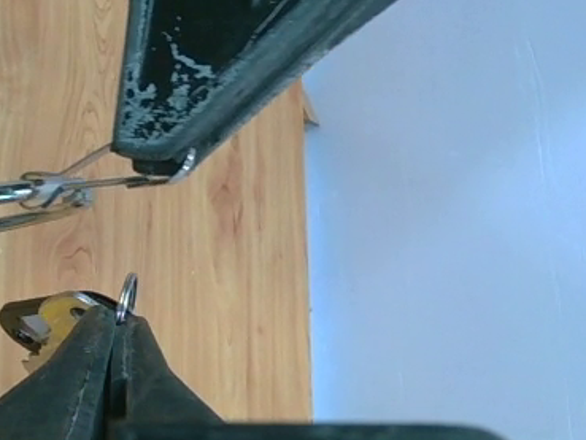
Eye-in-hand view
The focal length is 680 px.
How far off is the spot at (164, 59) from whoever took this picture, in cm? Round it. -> about 13 cm
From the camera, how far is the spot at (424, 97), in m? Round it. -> about 0.77 m
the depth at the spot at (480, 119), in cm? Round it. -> about 74 cm
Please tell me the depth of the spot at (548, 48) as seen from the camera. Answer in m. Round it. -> about 0.72 m
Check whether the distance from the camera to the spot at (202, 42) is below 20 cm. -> yes
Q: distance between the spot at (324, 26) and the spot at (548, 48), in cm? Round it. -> about 64 cm
